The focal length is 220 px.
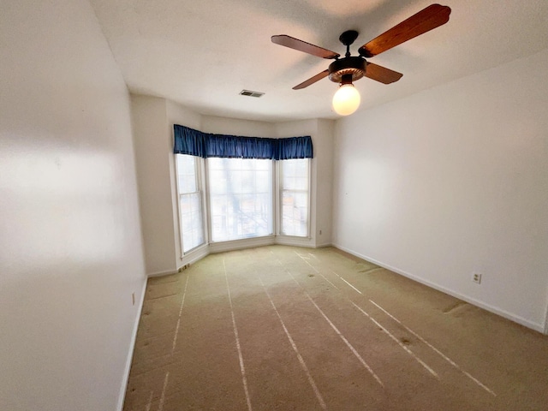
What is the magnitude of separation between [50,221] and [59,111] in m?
0.46

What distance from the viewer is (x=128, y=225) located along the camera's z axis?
85.0 inches

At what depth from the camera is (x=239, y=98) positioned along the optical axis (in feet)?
9.88

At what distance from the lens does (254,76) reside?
2.36 meters

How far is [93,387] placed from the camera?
3.41 ft

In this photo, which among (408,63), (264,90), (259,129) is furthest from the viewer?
(259,129)

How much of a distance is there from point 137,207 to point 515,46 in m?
4.15

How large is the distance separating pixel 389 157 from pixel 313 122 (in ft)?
5.08

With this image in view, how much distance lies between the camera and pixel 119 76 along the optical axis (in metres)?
2.17

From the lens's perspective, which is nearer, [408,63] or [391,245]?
[408,63]

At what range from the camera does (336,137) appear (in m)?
4.28

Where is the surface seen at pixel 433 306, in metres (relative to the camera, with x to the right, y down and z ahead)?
(1.80, 1.14, 2.46)

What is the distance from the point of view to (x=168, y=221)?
127 inches

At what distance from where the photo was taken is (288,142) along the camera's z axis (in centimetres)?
427

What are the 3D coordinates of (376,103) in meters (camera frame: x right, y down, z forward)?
(1.55, -1.55, 3.32)

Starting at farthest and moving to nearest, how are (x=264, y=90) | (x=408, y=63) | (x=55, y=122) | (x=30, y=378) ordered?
1. (x=264, y=90)
2. (x=408, y=63)
3. (x=55, y=122)
4. (x=30, y=378)

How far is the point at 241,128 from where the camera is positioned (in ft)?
13.5

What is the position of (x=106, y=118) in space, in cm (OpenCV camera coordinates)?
(-124, -64, 161)

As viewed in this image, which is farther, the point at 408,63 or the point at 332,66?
the point at 408,63

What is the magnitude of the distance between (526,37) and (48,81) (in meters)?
3.11

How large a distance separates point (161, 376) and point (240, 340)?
649 mm

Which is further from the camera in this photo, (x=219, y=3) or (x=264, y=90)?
(x=264, y=90)

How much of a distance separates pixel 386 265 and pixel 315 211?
5.11ft
